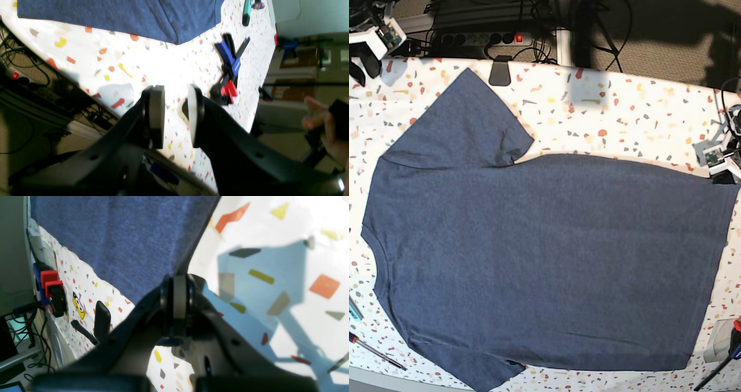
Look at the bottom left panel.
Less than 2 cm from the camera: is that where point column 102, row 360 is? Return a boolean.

false

